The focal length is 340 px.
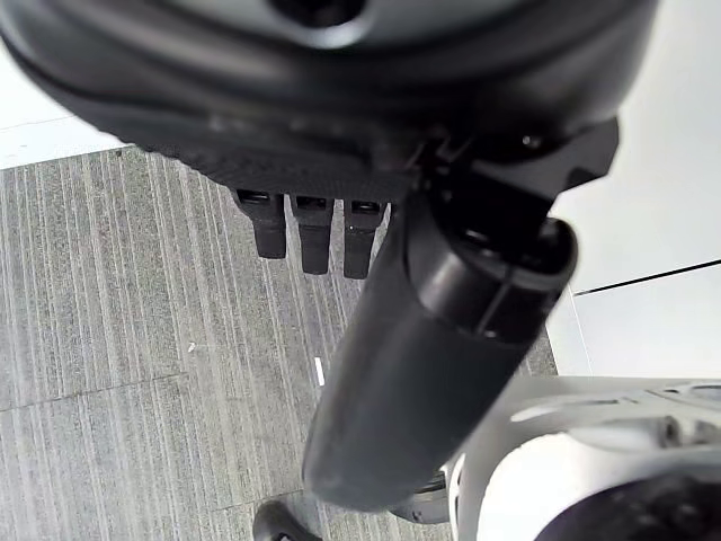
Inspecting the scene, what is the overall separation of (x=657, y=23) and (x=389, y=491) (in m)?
0.466

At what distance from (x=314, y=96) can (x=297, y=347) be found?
1.927 feet

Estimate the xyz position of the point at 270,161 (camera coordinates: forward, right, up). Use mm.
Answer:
(63, -19, 22)

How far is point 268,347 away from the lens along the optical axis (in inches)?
23.75

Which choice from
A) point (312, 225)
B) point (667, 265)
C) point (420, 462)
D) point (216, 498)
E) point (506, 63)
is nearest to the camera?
point (506, 63)

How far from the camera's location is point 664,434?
72 mm

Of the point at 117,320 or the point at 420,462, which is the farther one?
the point at 117,320

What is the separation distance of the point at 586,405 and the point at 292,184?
0.098 metres

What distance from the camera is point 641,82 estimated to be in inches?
13.87

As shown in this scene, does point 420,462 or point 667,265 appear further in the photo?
point 667,265

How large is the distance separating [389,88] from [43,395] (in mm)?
804

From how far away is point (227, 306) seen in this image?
0.607 meters

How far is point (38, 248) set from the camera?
60.7cm

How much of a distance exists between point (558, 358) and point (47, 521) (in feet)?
2.987

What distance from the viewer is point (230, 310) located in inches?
23.87

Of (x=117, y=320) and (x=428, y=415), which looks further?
(x=117, y=320)

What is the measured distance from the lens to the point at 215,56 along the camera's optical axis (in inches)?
1.79

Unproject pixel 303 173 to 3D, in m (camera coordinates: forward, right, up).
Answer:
(0.067, -0.014, 0.022)

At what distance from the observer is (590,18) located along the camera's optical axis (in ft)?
0.135

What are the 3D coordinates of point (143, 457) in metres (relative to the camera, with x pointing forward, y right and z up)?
(0.575, -0.388, -0.293)

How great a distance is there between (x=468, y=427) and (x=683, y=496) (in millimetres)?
41

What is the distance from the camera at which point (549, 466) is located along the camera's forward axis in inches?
3.04

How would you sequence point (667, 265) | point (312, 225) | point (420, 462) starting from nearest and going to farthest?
point (420, 462) → point (312, 225) → point (667, 265)
